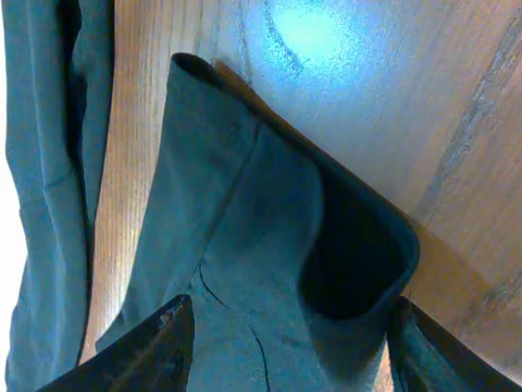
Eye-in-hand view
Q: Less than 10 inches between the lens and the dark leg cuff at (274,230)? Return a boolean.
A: true
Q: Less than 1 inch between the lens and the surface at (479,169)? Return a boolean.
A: false
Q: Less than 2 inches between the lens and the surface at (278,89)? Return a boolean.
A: false
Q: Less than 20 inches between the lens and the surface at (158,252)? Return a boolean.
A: true
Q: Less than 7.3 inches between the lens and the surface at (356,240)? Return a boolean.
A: true
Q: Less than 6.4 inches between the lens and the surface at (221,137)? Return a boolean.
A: true
